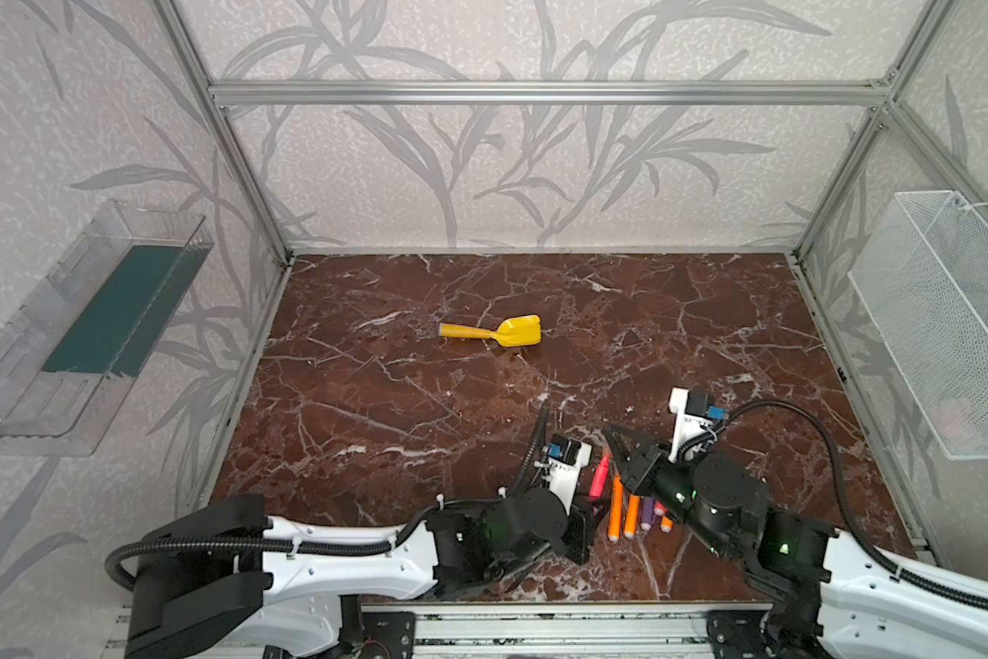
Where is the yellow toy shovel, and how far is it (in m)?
(519, 330), 1.099 m
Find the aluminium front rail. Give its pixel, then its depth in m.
(748, 640), 0.746 m
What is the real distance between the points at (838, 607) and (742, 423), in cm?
36.9
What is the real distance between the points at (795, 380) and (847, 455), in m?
0.156
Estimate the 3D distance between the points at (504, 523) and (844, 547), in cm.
34.5
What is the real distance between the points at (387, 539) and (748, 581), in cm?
37.1
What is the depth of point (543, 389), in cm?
101.8
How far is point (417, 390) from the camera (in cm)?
101.4
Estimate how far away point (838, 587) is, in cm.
53.0
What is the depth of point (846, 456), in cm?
93.2
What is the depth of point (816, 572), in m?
0.543
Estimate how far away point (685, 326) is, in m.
1.105
